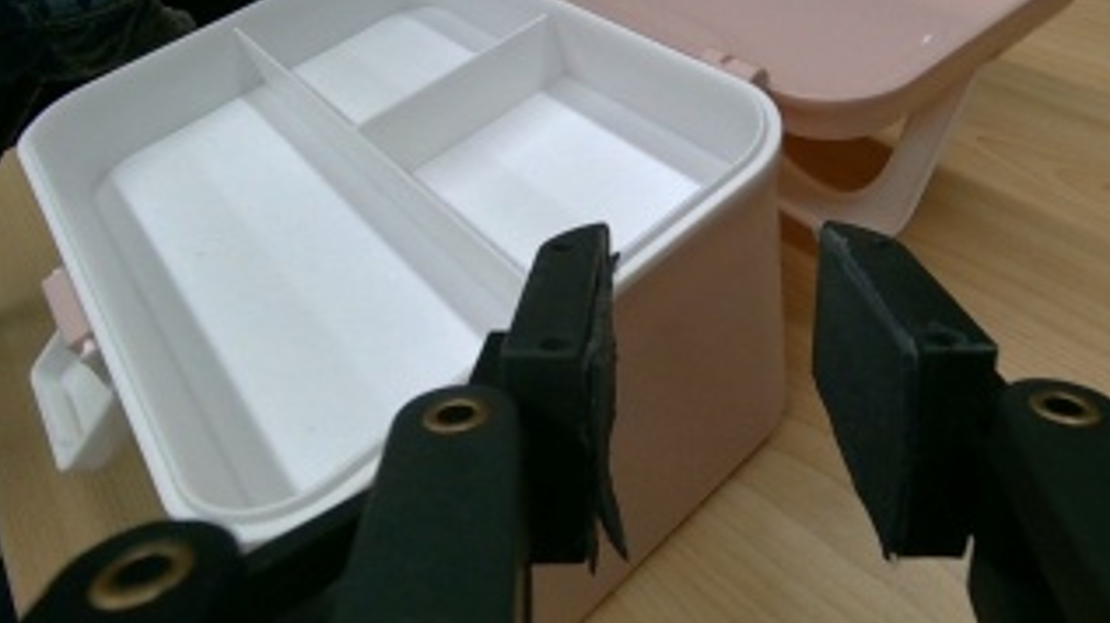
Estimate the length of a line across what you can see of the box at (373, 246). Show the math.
Actual size ≈ 19.6 cm
Opposite edges: (53, 232), (774, 264)
Apparent size = √((774 − 53)² + (264 − 232)²) = 722 px
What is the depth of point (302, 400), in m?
0.187
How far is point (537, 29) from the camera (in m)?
0.250
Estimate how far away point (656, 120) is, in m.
0.231
